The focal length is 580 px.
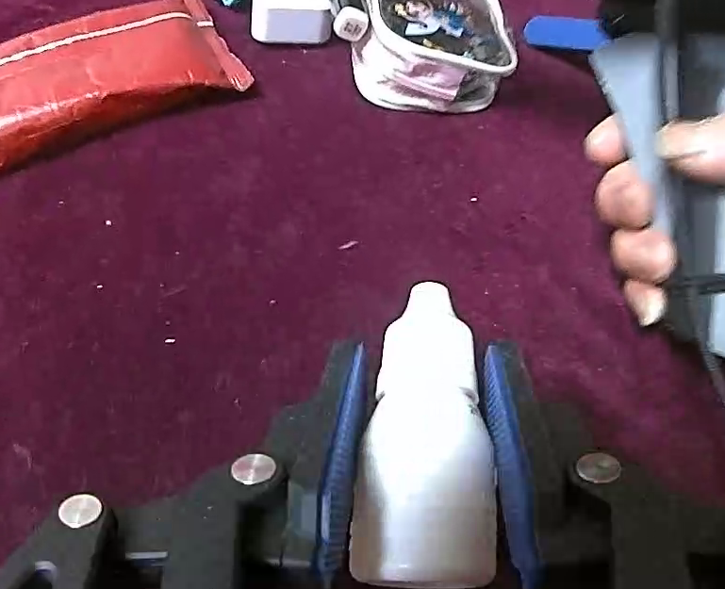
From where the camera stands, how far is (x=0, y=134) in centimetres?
18.9

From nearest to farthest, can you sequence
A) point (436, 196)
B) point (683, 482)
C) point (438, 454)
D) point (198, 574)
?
1. point (198, 574)
2. point (438, 454)
3. point (683, 482)
4. point (436, 196)

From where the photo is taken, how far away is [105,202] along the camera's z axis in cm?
20.0

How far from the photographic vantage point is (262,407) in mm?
165

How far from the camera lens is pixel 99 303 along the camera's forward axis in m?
0.177

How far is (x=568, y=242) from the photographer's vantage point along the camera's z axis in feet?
0.686

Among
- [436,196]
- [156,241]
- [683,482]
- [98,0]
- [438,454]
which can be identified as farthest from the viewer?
[98,0]

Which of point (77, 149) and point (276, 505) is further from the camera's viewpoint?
point (77, 149)

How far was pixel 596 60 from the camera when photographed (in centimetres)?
18.5

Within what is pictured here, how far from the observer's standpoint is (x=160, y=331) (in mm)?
175

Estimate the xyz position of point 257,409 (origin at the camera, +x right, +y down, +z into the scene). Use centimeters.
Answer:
(-3.1, 3.4, 16.5)

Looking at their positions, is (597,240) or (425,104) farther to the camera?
(425,104)

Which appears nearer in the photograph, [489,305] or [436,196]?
[489,305]

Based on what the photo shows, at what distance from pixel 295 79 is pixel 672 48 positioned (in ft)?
0.533

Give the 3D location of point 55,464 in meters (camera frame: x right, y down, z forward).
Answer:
(-0.090, 0.052, 0.147)

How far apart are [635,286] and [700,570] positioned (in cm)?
13.0

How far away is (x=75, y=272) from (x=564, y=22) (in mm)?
260

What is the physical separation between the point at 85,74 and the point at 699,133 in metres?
0.228

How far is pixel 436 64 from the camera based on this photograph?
0.727 feet

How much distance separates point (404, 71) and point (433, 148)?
0.035 m

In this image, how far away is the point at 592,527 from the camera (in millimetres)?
72

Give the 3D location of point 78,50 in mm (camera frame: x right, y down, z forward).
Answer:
(-127, -100, 214)

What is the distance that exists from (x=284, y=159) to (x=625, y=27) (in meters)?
0.141
